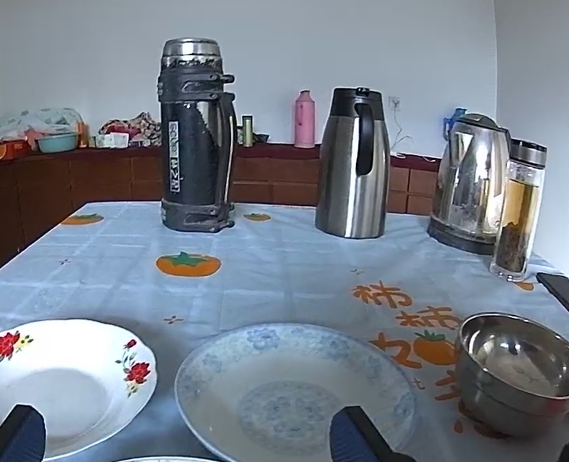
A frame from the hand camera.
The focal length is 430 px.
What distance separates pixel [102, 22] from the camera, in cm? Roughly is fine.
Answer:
244 cm.
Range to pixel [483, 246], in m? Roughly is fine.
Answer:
0.73 m.
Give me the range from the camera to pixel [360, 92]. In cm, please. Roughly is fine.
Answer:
69 cm.
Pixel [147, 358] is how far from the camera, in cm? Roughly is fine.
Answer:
30 cm.
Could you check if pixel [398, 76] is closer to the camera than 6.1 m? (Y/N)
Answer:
Y.
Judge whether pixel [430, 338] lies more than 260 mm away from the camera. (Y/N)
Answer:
Y.
